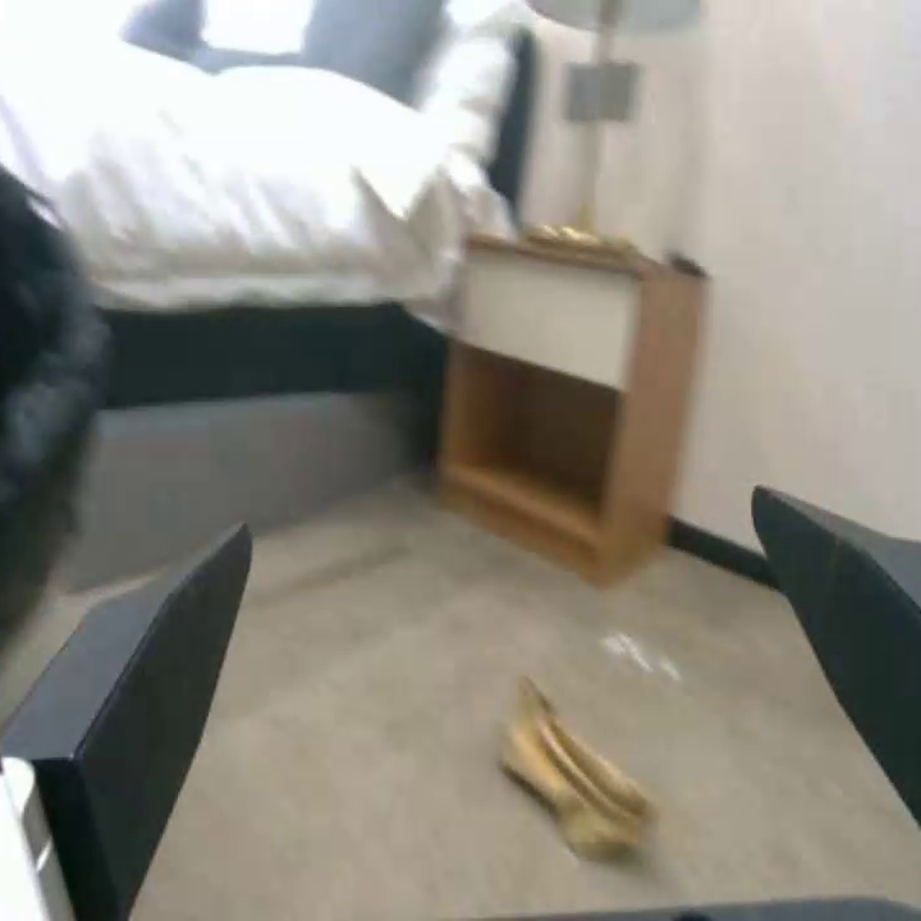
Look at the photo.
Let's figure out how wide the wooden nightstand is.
48.9 centimeters
